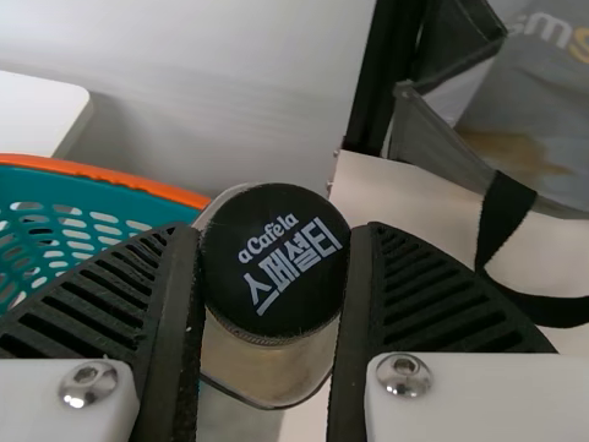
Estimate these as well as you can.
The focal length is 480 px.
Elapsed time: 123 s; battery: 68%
Looking at this photo, what's the depth of the basket near x=41, y=201? Answer in a sentence. From the look of it, the basket near x=41, y=201 is 423 millimetres from the camera.
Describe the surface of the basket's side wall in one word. Perforated
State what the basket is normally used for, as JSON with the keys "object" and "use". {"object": "basket", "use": "holding and carrying items"}
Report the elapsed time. 123 s
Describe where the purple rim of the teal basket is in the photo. The teal basket's rim is orange, not purple, and it is at the left of the photo.
Depth estimate for the point at x=278, y=145, please. Answer in a sentence. In this image, the depth of the point at x=278, y=145 is roughly 757 millimetres.
